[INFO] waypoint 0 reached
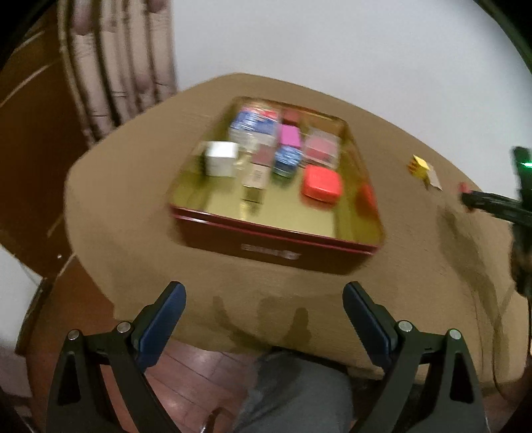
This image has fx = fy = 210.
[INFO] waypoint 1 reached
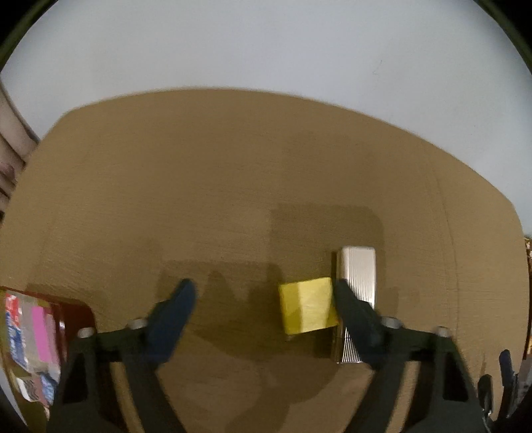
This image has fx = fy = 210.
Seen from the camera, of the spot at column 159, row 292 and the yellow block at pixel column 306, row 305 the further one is the spot at column 159, row 292.
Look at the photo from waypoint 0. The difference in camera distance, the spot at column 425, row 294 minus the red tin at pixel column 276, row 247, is 0.024 m.
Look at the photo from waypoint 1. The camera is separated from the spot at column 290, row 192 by 0.182 m.
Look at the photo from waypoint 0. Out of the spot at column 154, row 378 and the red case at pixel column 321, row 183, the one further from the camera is the spot at column 154, row 378.
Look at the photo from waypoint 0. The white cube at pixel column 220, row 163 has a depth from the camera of 0.211 m.
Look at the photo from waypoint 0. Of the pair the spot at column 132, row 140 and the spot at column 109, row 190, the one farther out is the spot at column 132, row 140.
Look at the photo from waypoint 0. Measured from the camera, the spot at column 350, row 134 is 0.250 m away.
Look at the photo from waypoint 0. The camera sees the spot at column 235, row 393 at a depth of 0.505 m.
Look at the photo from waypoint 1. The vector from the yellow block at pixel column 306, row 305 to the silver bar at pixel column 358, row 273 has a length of 0.049 m.
